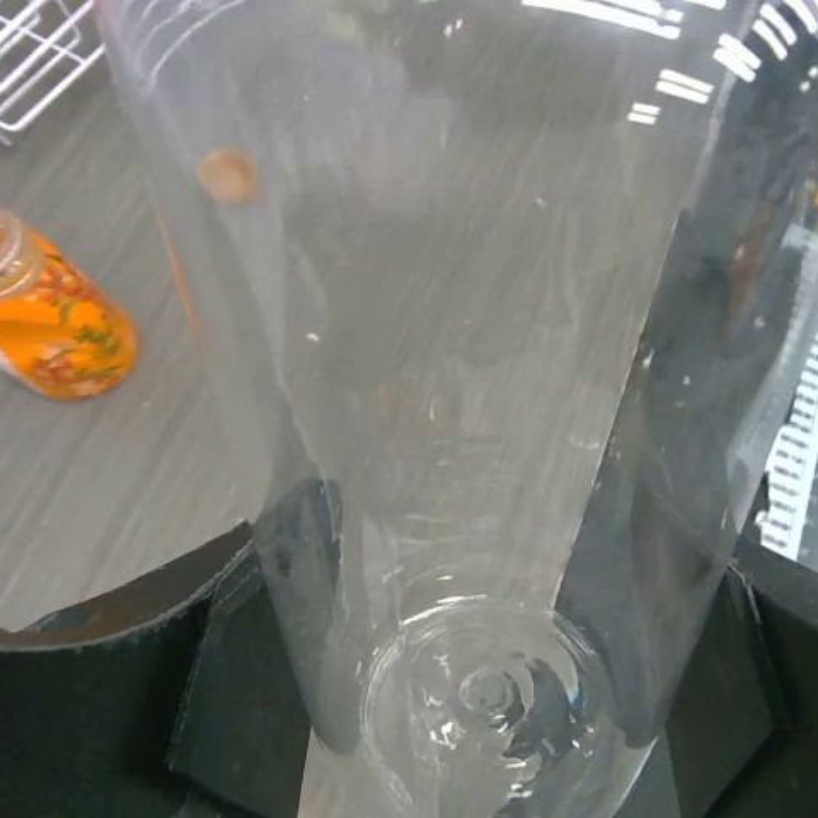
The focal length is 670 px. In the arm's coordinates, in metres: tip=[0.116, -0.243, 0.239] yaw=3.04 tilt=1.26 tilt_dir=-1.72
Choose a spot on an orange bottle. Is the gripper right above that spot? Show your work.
Orange bottle: pixel (33, 316)
Spot straight below the gripper: (433, 600)
Gap right in the image: about -0.185 m
Gap up in the image: about 0.112 m
Image right, in the arm's axes = (cos(yaw), sin(yaw)) = (cos(3.04), sin(3.04)) = (-0.995, 0.101)
Image up, in the arm's axes = (-sin(yaw), cos(yaw)) = (-0.101, -0.995)
Move = gap right * image right + gap up * image up = -0.185 * (-0.995, 0.101) + 0.112 * (-0.101, -0.995) = (0.173, -0.130) m
New position = tip + move = (0.116, -0.243) + (0.173, -0.130) = (0.289, -0.373) m
Length of the move = sqrt(0.173^2 + (-0.130)^2) = 0.216 m
Lined up (within 0.02 m)? 0.216 >= 0.02, so no
